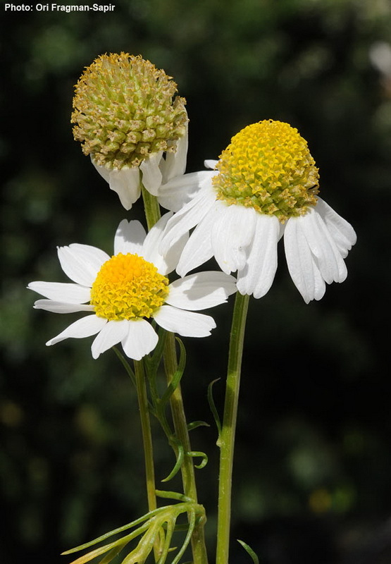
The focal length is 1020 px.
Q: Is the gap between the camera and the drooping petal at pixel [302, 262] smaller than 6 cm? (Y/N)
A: N.
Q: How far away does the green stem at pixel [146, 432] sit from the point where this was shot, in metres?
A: The green stem at pixel [146, 432] lies at roughly 0.138 m from the camera.
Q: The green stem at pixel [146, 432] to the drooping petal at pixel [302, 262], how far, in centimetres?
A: The estimated distance from the drooping petal at pixel [302, 262] to the green stem at pixel [146, 432] is 3.1 cm.
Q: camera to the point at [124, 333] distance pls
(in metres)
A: Seen from the camera, the point at [124, 333] lies at a depth of 0.137 m.
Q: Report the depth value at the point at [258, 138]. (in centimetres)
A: From where the picture was taken, the point at [258, 138] is about 14.2 cm away.
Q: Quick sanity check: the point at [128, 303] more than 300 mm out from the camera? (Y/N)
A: N.
